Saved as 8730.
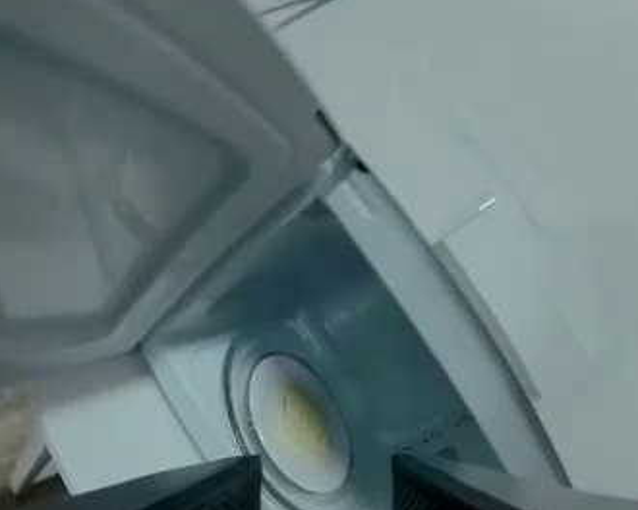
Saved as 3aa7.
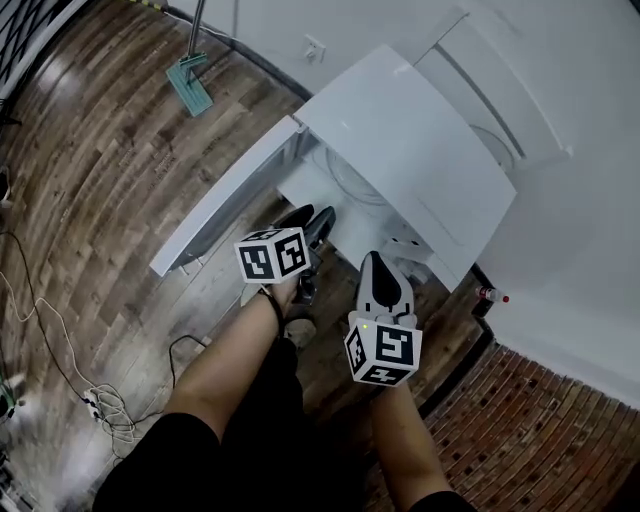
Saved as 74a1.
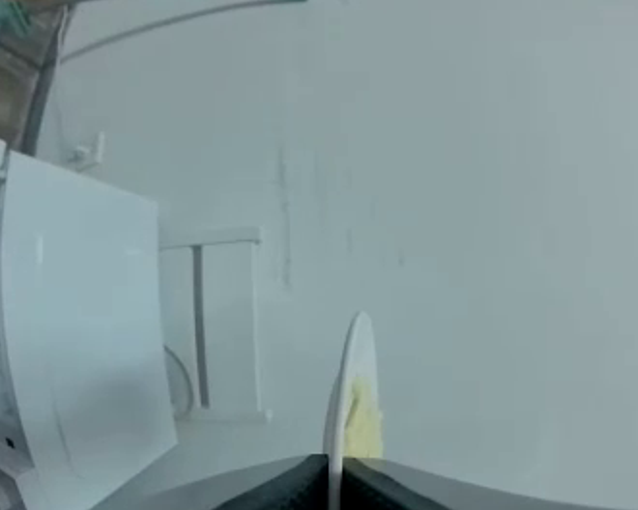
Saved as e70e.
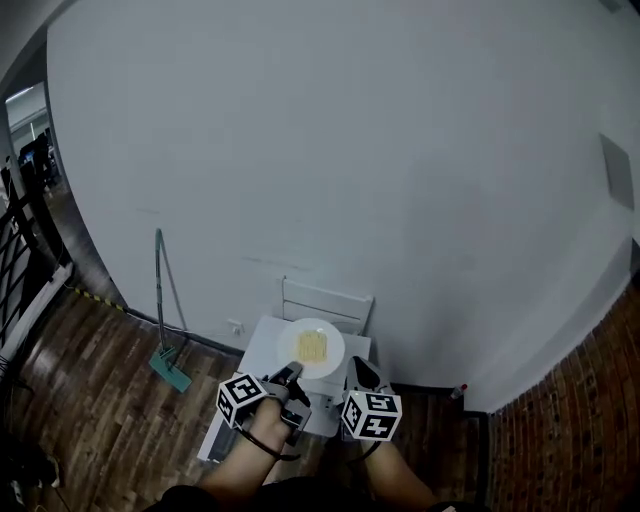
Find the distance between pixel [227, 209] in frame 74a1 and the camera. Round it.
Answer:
21 in
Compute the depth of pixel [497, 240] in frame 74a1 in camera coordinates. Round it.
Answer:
19 in
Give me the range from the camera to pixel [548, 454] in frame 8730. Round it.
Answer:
5 in
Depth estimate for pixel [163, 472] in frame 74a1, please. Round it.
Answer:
20 in
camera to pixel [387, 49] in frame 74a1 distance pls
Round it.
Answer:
22 in
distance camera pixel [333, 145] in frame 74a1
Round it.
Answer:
21 in
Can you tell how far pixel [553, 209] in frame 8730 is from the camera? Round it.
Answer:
17 in
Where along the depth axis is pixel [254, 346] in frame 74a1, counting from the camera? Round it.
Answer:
19 in
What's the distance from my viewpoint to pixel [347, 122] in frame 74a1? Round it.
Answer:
21 in
